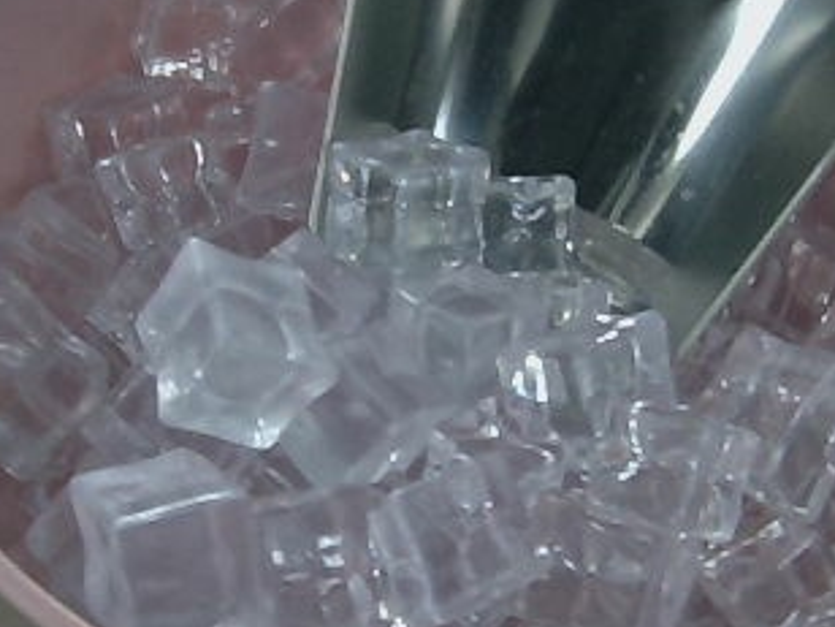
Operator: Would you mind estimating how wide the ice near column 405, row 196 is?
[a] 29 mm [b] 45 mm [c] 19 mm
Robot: [a]
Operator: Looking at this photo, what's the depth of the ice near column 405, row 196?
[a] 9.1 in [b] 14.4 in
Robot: [a]
